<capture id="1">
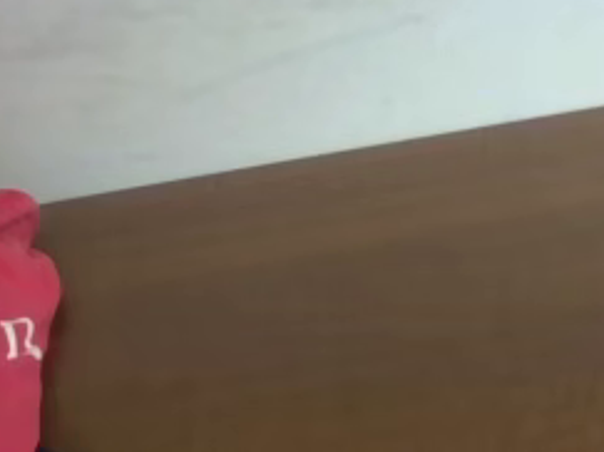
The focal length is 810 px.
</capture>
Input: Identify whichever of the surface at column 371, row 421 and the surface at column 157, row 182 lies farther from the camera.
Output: The surface at column 157, row 182
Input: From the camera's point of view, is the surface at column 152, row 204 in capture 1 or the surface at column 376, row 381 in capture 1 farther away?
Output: The surface at column 152, row 204 in capture 1
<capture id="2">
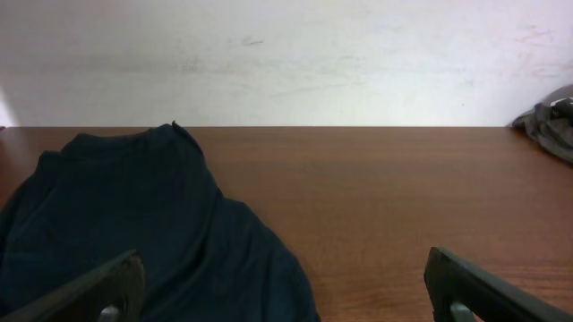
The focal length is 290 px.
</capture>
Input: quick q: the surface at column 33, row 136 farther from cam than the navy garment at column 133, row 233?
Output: Yes
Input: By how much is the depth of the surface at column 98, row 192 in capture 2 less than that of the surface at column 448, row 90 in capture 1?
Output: 26.1 centimeters
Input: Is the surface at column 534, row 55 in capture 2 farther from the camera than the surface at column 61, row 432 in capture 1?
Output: Yes
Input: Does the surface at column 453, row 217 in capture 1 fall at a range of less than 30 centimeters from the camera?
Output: No
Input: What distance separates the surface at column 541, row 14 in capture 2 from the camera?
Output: Around 54.1 centimeters
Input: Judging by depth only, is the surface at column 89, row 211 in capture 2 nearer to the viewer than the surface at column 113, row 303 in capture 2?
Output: No
